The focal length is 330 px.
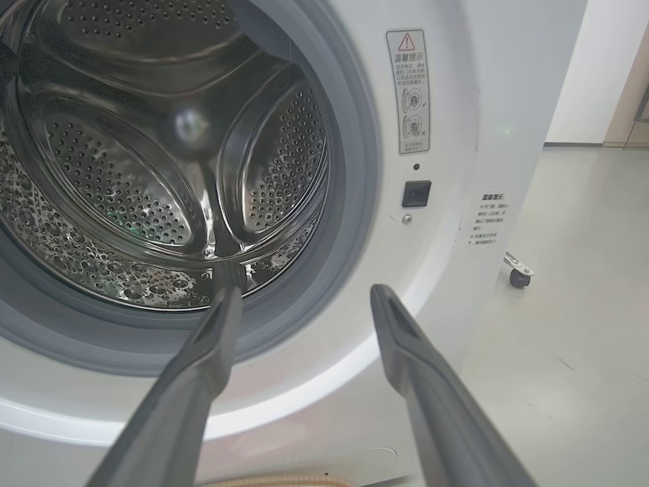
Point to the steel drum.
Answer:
[136, 168]

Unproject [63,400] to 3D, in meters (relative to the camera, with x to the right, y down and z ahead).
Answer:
(-0.215, 0.129, 0.247)

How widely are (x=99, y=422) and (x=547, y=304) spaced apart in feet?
3.45

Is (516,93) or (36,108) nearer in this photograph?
(516,93)

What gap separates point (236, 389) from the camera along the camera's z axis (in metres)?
0.29

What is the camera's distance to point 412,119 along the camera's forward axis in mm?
217

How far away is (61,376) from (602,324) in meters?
1.12

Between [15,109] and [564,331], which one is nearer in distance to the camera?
[15,109]

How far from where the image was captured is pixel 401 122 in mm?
216

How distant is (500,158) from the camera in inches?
9.03

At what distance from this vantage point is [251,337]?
0.887 feet

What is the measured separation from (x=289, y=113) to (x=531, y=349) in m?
0.74

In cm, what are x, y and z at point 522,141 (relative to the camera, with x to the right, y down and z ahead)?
(12.9, -6.6, 22.8)

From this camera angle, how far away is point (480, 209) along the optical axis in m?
0.24

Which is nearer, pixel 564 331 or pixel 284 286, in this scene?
pixel 284 286

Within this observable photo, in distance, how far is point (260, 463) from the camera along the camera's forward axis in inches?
13.27

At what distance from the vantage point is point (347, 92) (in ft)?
0.63

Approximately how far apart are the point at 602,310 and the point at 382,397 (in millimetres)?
920
